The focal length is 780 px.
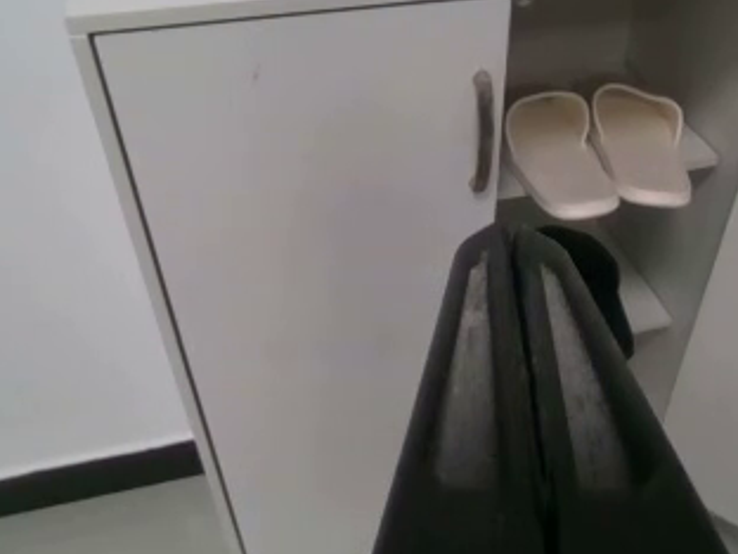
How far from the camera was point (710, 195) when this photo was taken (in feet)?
2.053

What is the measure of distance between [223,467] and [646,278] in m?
0.451

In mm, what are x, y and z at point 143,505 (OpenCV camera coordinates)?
(-272, 278, 969)

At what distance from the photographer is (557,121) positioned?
0.606 meters

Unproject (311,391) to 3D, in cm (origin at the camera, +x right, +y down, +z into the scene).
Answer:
(-4.1, 8.5, 58.0)

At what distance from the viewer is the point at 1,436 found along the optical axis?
35.44 inches

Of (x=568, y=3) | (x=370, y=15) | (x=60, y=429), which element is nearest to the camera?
(x=370, y=15)

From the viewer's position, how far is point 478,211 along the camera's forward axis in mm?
505

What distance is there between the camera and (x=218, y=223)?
0.461 metres

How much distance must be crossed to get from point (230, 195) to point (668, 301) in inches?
18.63

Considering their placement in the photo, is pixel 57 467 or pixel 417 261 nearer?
pixel 417 261

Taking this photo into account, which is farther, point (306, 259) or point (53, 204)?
point (53, 204)

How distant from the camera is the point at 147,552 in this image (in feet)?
3.047

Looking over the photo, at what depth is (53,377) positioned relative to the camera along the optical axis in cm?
85.6

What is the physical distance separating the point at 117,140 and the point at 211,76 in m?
0.058

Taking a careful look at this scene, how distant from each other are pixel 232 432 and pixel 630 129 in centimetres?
38.8

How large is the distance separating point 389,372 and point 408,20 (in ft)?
0.903

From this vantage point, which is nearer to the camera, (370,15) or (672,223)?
(370,15)

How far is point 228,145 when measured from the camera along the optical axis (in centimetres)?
43.0

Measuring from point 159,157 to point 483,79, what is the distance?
0.601 feet

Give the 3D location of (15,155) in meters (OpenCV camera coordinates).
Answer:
(-0.294, -0.102, 0.681)

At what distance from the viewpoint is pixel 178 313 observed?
495 millimetres

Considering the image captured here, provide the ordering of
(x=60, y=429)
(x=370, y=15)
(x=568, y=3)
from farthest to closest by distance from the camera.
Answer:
(x=60, y=429), (x=568, y=3), (x=370, y=15)
